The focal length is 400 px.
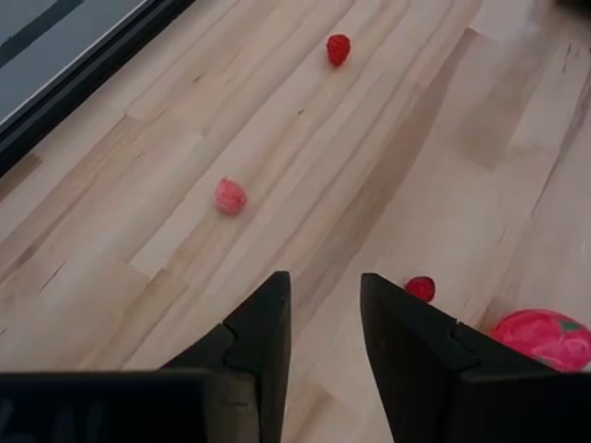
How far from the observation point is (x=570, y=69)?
421 mm

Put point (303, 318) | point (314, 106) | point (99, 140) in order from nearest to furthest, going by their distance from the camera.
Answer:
point (303, 318) → point (99, 140) → point (314, 106)

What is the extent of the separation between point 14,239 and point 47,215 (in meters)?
0.029

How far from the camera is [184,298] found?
0.986 feet

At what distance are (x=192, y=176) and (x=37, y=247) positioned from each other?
131mm

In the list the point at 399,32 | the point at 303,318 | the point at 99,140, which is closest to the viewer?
the point at 303,318

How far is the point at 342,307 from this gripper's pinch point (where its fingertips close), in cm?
20.7

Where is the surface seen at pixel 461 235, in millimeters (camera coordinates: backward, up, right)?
(-340, -12, 141)

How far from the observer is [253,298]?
0.288ft

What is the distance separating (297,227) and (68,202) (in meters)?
0.187

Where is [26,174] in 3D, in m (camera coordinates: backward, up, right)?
(-0.324, 0.039, -0.223)

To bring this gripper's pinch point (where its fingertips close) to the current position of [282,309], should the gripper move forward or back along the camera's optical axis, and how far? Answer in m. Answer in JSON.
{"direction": "back", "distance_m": 0.026}

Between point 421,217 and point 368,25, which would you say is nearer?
point 421,217

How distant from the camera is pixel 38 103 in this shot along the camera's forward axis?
0.332 meters

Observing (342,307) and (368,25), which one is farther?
(368,25)

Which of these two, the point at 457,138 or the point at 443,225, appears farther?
the point at 457,138

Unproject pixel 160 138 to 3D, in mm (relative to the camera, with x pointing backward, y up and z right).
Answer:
(-348, 73, -119)

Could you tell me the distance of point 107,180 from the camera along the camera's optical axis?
1.081ft

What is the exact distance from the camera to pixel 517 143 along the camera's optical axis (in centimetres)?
38.1

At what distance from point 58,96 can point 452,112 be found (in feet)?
1.177

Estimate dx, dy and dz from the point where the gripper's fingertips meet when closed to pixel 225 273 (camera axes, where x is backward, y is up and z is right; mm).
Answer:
(-201, -21, -63)

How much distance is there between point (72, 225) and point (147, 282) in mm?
78

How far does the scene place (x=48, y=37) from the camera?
4.485 feet

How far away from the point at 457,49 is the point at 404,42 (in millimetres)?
56

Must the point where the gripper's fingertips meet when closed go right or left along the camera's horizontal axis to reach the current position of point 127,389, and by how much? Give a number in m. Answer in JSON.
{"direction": "left", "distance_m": 0.023}

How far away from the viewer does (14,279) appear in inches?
11.53

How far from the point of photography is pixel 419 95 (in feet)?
1.284
